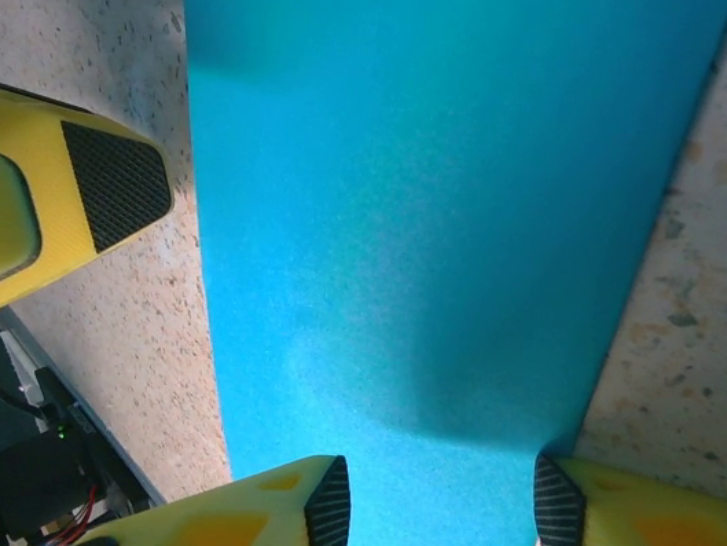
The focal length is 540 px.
Input: Along the approach direction, how far is the blue sheet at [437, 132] past the fingertips (millimeters)? Format: JSON
Output: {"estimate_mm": 12}
Input: Before approaching the blue sheet, how far must I move horizontally and vertically to be lined up (millimeters)? Format: JSON Positive means right and down.
Output: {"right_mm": -1, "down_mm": -57}
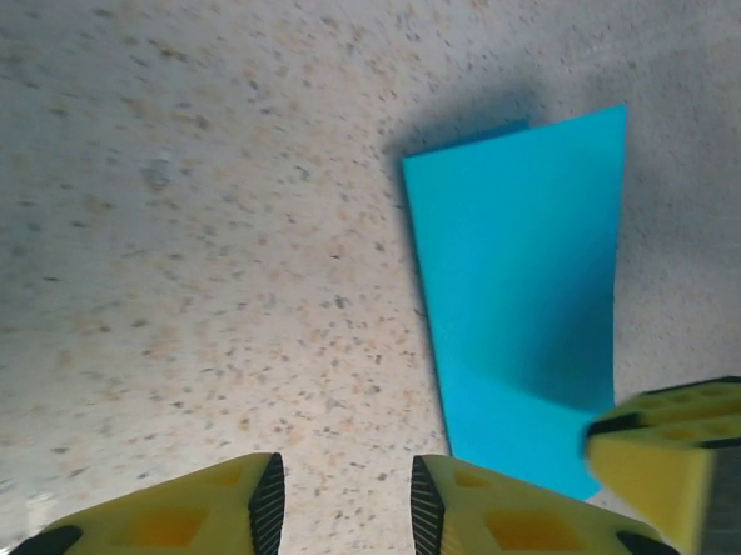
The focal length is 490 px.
Input: Along the approach direction, how far is the blue sheet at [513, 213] past the fingertips (millimeters)? Format: JSON
Output: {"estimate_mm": 124}
Input: Before approaching the blue sheet, how far must I move horizontally and vertically to be lined up (millimeters)? Format: JSON Use signs: + is right and down.
Output: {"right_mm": 66, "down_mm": -15}
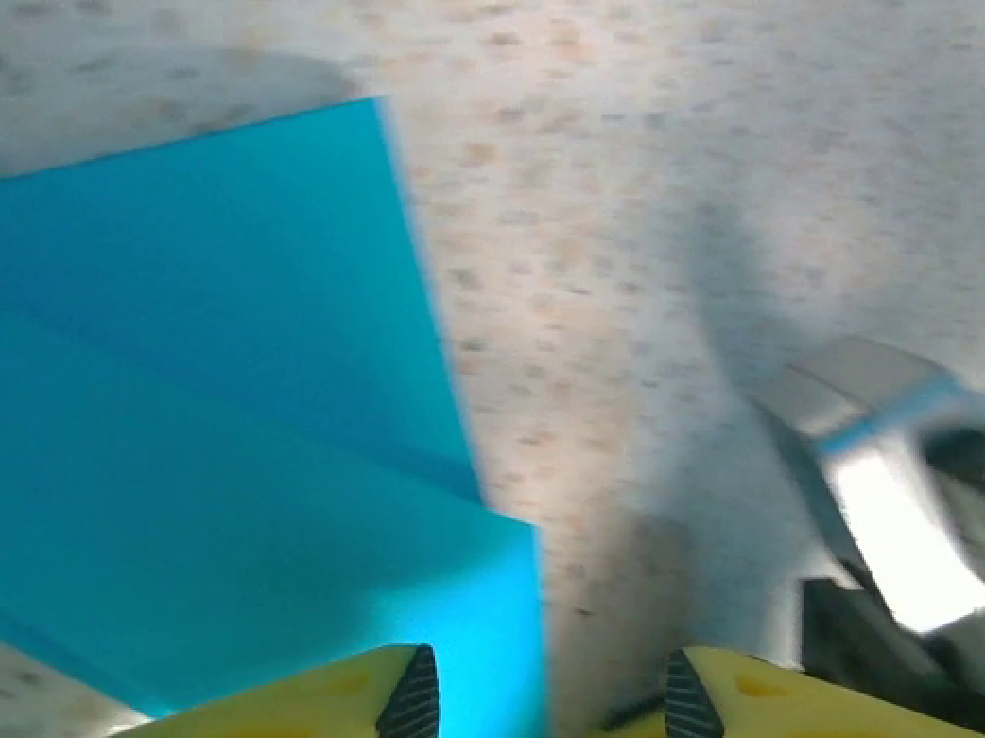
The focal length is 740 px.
Input: Along the approach direction, how far is the blue paper at [241, 262] past the fingertips (millimeters)? Format: JSON
Output: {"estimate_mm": 22}
Input: Before approaching the blue paper at [241, 262], how far must I move horizontally and vertically to be lined up (millimeters)? Format: JSON Use signs: + is right and down.
Output: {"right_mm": -39, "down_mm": -48}
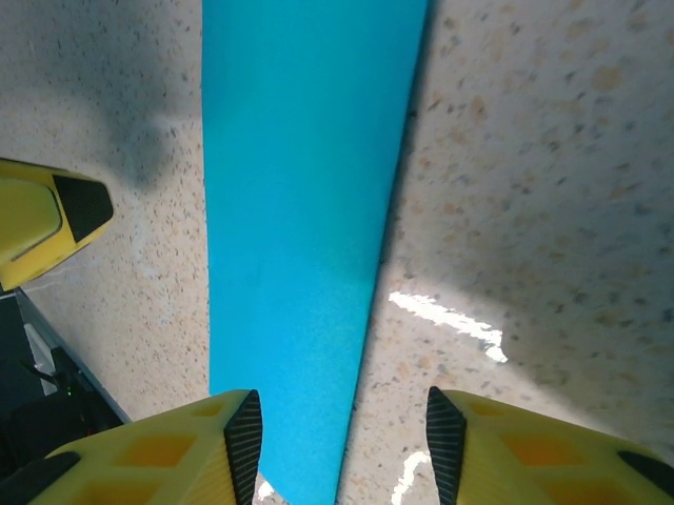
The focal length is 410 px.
Input: Along the approach direction, how far is the blue sheet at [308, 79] past the fingertips (millimeters)? Format: JSON
Output: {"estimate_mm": 63}
Input: Before approaching the blue sheet, how far must I move horizontally and vertically to be lined up (millimeters)? Format: JSON Count right and down as positive.
Output: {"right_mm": -11, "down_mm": -66}
